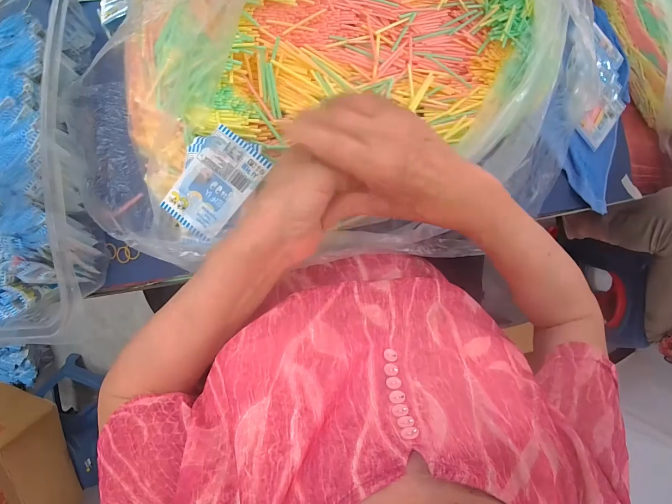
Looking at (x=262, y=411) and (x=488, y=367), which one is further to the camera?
(x=488, y=367)

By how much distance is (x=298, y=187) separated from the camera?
238mm

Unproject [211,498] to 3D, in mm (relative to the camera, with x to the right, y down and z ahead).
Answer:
(-65, 142, 144)

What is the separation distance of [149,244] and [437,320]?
0.919 ft

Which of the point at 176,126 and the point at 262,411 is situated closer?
the point at 262,411

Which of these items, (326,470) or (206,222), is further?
(206,222)

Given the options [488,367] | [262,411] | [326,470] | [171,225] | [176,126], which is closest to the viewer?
[326,470]

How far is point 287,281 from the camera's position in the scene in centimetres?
31.4

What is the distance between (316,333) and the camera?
25.7 centimetres

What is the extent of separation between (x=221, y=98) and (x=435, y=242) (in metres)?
0.267

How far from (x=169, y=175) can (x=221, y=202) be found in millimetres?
72

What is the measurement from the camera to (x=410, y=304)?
0.295 metres

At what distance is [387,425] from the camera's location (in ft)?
0.645

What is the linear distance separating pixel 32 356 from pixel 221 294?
1.170m

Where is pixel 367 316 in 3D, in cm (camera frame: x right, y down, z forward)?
(2.6, 5.1, 26.7)

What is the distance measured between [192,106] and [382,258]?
24.6 cm

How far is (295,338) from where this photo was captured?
0.822ft

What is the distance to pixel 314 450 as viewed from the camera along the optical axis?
178 mm

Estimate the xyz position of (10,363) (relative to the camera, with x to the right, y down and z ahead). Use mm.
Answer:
(-1165, 427, 733)

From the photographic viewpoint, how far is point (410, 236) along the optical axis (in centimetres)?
34.7

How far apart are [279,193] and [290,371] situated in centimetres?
12.8

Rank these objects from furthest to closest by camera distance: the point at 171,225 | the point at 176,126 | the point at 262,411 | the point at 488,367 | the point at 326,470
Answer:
1. the point at 171,225
2. the point at 176,126
3. the point at 488,367
4. the point at 262,411
5. the point at 326,470

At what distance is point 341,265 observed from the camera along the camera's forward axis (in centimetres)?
32.2
